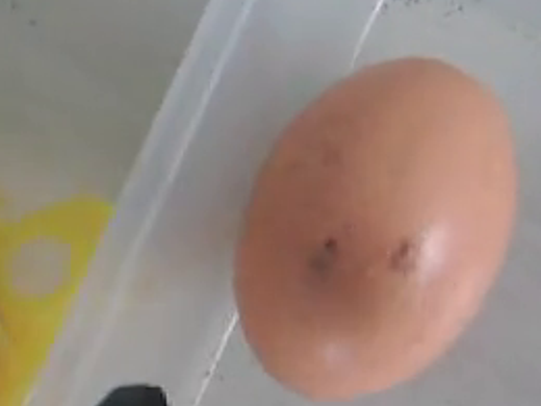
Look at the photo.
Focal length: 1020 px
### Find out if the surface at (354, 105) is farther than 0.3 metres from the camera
No

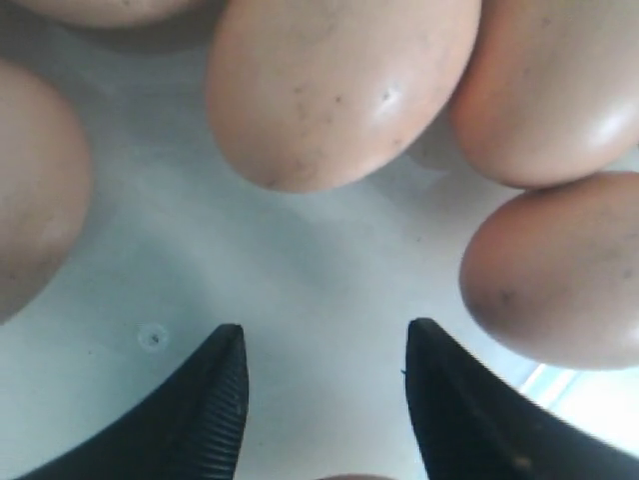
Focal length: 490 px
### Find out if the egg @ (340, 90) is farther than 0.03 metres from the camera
Yes

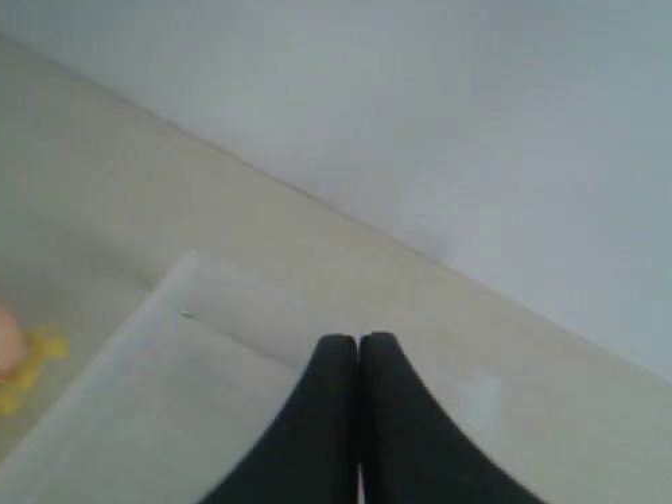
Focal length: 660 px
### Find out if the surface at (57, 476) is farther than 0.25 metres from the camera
Yes

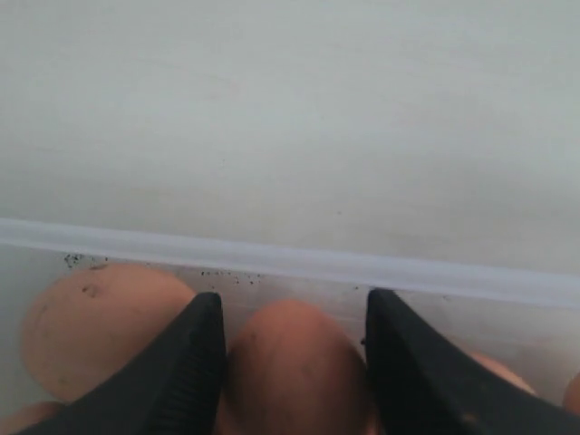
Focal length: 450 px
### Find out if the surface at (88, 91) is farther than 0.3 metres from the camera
No

